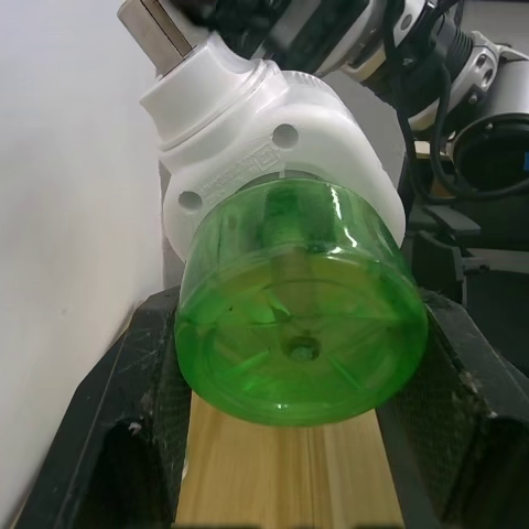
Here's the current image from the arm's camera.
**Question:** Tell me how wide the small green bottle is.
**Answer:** 38 millimetres.

